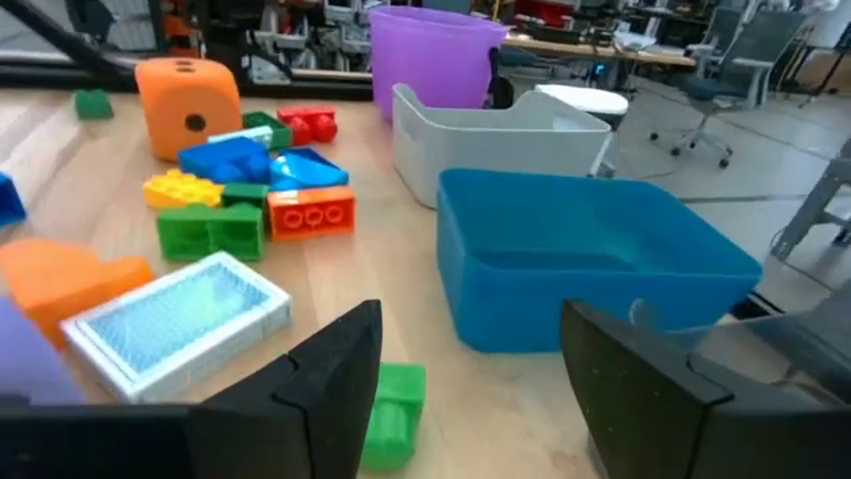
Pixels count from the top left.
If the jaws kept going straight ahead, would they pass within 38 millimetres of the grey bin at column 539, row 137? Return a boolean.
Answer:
false
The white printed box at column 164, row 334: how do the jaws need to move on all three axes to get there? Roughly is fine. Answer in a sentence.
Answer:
Head 144 millimetres to the left, 64 millimetres down and 89 millimetres forward.
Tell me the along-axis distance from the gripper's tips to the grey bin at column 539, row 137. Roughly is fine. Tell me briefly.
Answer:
Looks like 288 millimetres.
